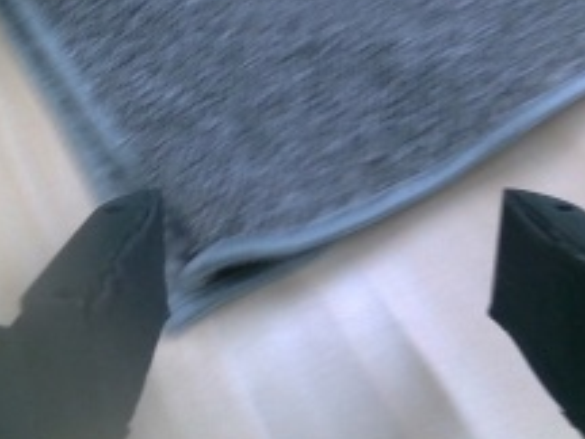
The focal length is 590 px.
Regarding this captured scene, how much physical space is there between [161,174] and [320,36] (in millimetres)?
68

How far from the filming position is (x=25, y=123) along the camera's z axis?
0.545 ft

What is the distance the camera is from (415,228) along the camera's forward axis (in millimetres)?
152

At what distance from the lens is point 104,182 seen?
15.6 centimetres

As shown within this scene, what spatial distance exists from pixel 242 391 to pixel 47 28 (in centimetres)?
13.1

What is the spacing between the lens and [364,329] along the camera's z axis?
0.451 ft

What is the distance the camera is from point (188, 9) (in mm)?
187

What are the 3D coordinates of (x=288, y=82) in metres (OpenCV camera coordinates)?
(-0.001, -0.040, 0.172)

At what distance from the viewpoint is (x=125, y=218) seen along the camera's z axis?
88 mm

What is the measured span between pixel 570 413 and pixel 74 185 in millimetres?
126

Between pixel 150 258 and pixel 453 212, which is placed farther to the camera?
pixel 453 212

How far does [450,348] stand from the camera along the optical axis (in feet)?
0.446

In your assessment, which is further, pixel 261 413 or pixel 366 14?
pixel 366 14

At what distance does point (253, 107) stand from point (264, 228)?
0.040m

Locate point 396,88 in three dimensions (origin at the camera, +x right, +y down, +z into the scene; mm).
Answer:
(30, -38, 171)

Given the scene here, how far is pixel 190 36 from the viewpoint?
18.1cm

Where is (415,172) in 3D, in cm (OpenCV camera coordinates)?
(3.3, -1.3, 15.7)

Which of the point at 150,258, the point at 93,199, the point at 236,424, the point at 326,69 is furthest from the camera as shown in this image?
the point at 326,69

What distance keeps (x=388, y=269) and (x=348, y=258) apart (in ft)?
0.034

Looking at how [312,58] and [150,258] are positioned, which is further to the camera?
[312,58]

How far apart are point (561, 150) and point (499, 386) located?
72 mm

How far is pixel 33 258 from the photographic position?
0.144m

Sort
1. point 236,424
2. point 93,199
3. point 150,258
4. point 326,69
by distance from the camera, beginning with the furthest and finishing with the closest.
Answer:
point 326,69 > point 93,199 > point 236,424 > point 150,258
